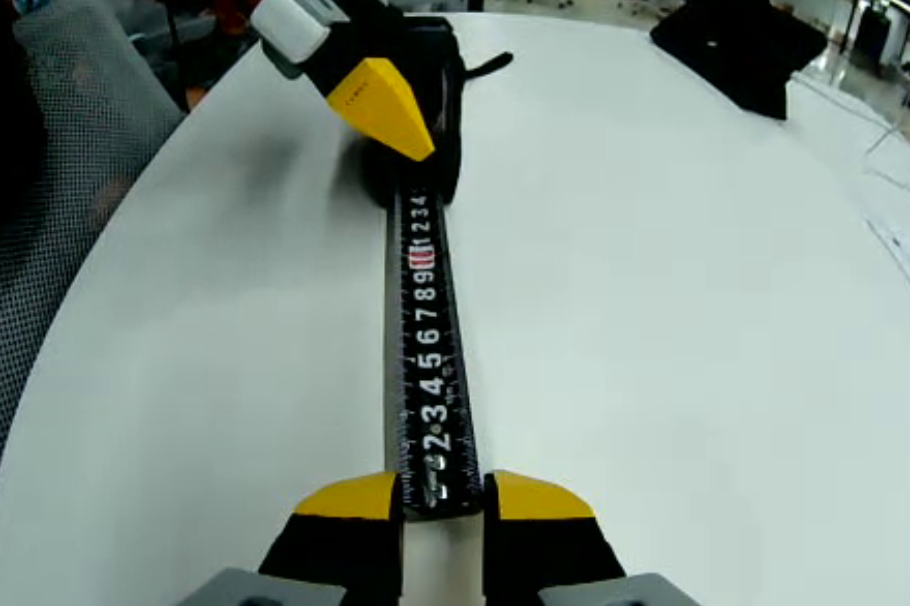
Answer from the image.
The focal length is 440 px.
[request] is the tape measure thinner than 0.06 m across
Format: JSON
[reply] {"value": true}
